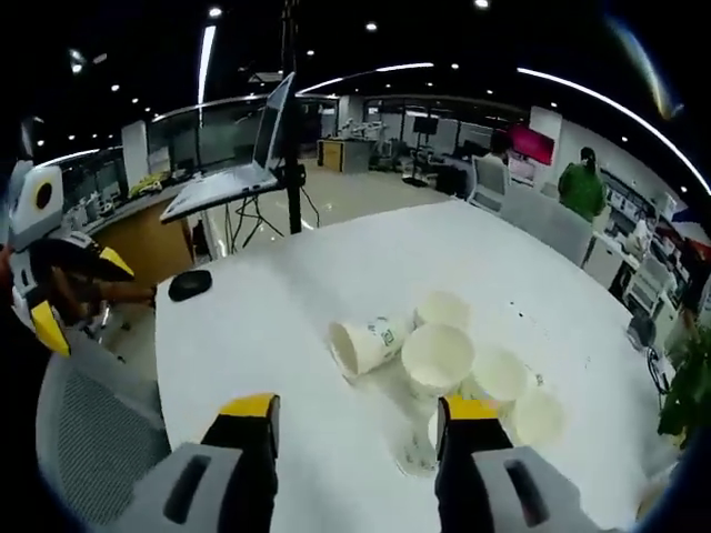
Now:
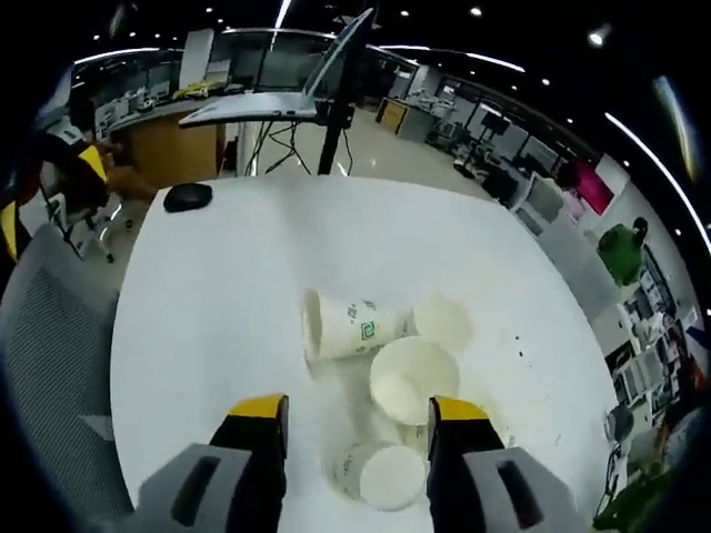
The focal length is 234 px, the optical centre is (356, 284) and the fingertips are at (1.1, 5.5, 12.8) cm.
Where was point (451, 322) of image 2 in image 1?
[450, 309]
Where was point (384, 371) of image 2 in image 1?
[415, 363]
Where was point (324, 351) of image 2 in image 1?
[361, 366]
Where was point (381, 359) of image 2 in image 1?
[406, 353]
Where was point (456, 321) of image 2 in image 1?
[454, 307]
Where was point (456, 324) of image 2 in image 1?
[454, 310]
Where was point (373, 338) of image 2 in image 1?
[394, 342]
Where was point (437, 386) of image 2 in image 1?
[459, 360]
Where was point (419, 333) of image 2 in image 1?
[426, 322]
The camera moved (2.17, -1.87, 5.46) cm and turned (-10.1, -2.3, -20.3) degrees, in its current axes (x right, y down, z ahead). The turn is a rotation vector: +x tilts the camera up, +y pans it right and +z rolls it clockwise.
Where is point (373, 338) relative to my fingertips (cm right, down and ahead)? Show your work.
In image 1: (394, 342)
Lens distortion: small
Without the rotation = (394, 342) rotated by (10.1, 2.3, 20.3) degrees = (387, 311)
Parallax in y = 311 - 338 = -27 px
Pixels from centre = 311 - 284 = 27 px
Depth = (focal length × move down - pixels from centre × move ahead) / parallax = (234 × (-1.87) - 27 × 5.46) / (-27) = (-437.58 - 147.42) / (-27) = -585 / (-27) = 21.7 cm
Right of the camera = (x - centre x) × depth / focal length = (373 - 356) × 21.7 / 234 = 1.6 cm
Down from the camera = (y - centre y) × depth / focal length = (338 - 284) × 21.7 / 234 = 5.0 cm
From the fingertips = (right, down, depth) - fingertips = (1.6, 5.0, 21.7) - (1.1, 5.5, 12.8) = (0.5, -0.5, 8.9) cm
Between the fingers? no
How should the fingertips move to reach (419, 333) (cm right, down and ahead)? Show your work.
In image 1: (426, 322)
Lens distortion: small
Without the rotation = (426, 322) rotated by (10.1, 2.3, 20.3) degrees = (424, 305)
Parallax in y = 305 - 333 = -28 px
Pixels from centre = 305 - 284 = 21 px
Depth = (focal length × move down - pixels from centre × move ahead) / parallax = (234 × (-1.87) - 21 × 5.46) / (-28) = (-437.58 - 114.66) / (-28) = -552.24 / (-28) = 19.7 cm
Right of the camera ≈ 5.5 cm
Down from the camera ≈ 4.4 cm
From the fingertips = (right, down, depth) - fingertips = (5.5, 4.4, 19.7) - (1.1, 5.5, 12.8) = (4.4, -1.1, 6.9) cm
Between the fingers? no
